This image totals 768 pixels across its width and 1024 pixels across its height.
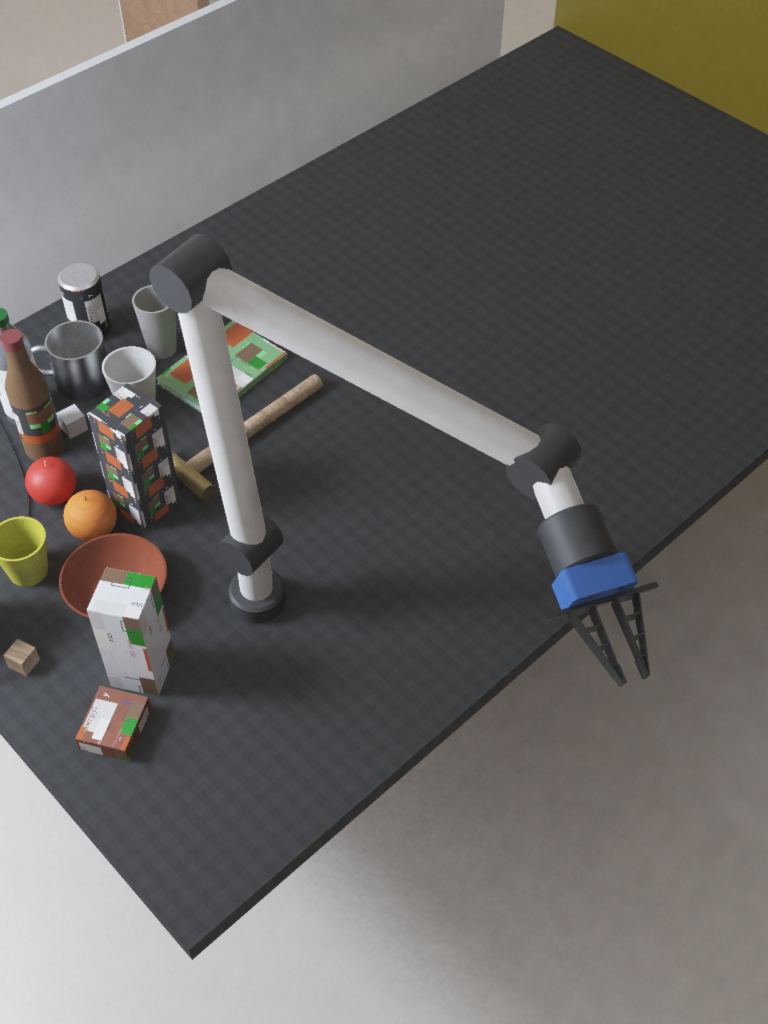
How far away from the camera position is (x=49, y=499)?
1814 millimetres

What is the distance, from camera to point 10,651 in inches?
65.20

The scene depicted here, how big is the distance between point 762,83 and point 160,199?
46.34 inches

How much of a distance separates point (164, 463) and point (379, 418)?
0.37m

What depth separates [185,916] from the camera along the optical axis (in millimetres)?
1463

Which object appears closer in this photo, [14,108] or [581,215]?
[14,108]

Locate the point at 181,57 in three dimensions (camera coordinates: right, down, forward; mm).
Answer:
(-364, -817, 2243)

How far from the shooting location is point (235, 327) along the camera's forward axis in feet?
6.81

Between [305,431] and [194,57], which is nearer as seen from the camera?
[305,431]

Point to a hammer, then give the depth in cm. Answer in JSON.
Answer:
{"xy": [253, 426], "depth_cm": 192.3}

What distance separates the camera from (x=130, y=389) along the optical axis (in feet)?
5.63

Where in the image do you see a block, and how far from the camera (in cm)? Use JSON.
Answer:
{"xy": [72, 421], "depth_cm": 191.4}

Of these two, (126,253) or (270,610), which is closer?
(270,610)

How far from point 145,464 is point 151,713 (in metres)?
0.35

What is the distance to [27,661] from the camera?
1655mm

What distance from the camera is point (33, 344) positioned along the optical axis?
6.778ft

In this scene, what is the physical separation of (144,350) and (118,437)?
0.976 feet

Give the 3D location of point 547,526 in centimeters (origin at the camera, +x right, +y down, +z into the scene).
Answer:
(17.5, 1.6, 133.6)

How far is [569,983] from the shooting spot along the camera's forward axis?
202.7 centimetres
